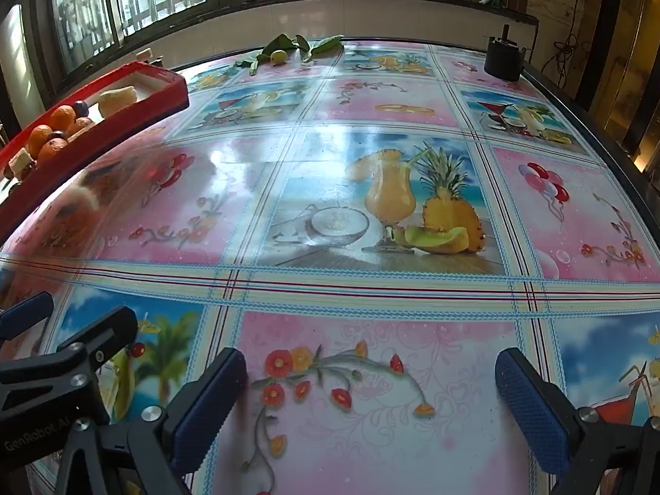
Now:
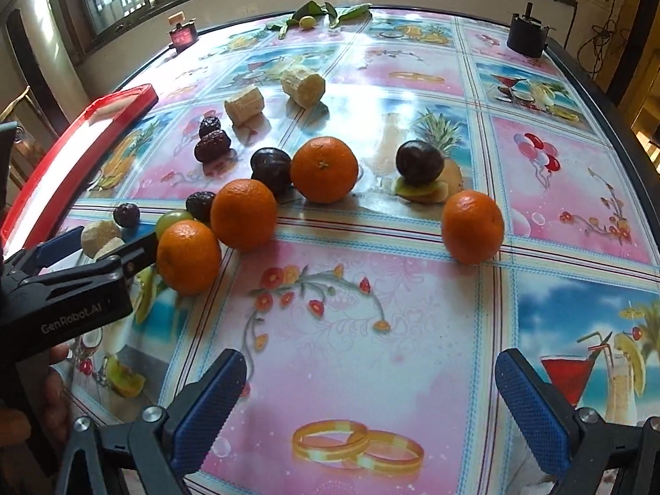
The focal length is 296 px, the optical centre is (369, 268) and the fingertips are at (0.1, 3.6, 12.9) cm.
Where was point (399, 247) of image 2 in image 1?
[428, 312]
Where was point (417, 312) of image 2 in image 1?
[461, 386]
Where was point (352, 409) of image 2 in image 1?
out of view
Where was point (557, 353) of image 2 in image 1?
[604, 398]
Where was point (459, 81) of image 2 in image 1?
[449, 111]
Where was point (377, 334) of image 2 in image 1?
[420, 420]
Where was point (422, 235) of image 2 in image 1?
[451, 293]
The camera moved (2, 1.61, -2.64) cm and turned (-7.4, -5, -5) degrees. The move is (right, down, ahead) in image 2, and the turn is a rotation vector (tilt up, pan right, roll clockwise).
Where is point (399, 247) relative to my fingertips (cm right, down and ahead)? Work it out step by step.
Same point in image 1: (428, 312)
Lens distortion: small
With the camera's turn undone = (428, 312) rotated by (7.4, 5, 5) degrees = (452, 280)
Disparity in x = 452 − 399 = 53 px
Pixels from centre = 452 − 369 = 83 px
Depth = (focal length × move right − pixels from centre × move ahead) ÷ disparity = (296 × 2 − 83 × (-2.64)) ÷ 53 = (592 − (-219.12)) ÷ 53 = 811.12 ÷ 53 = 15.3 cm
Right of the camera = (x − centre x) × depth ÷ focal length = (399 − 369) × 15.3 ÷ 296 = 1.6 cm
Down from the camera = (y − centre y) × depth ÷ focal length = (247 − 268) × 15.3 ÷ 296 = -1.1 cm
Offset = (right, down, depth) − fingertips = (1.6, -1.1, 15.3) − (0.1, 3.6, 12.9) = (1.5, -4.7, 2.4) cm
Would closing now pinch that exact spot? no
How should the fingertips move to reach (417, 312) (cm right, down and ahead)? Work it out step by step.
Same point in image 1: (461, 386)
Lens distortion: too large to triangulate
Depth by eye ≈ 13.5 cm
Right of the camera = (x − centre x) × depth ÷ focal length = (417 − 369) × 13.5 ÷ 296 = 2.2 cm
Down from the camera = (y − centre y) × depth ÷ focal length = (312 − 268) × 13.5 ÷ 296 = 2.0 cm
Offset = (right, down, depth) − fingertips = (2.2, 2.0, 13.5) − (0.1, 3.6, 12.9) = (2.1, -1.6, 0.6) cm
Would closing now pinch that exact spot? maybe
